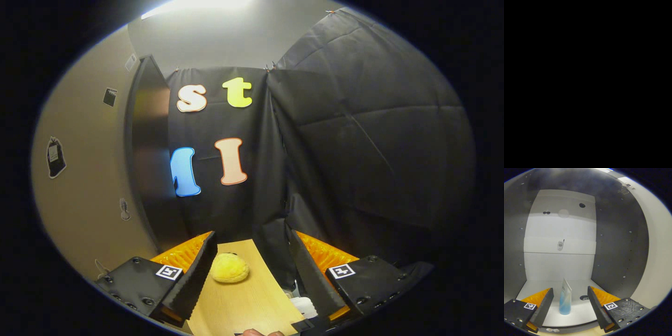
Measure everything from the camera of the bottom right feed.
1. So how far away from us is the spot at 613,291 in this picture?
25.5 centimeters.
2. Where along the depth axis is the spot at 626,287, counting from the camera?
20.8 centimeters.
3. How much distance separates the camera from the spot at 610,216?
30.1 centimeters.
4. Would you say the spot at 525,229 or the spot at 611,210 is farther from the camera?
The spot at 611,210.
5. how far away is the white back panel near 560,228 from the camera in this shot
30.1 centimeters.
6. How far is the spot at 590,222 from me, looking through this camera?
38.2 centimeters.
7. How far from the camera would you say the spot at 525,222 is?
21.6 centimeters.
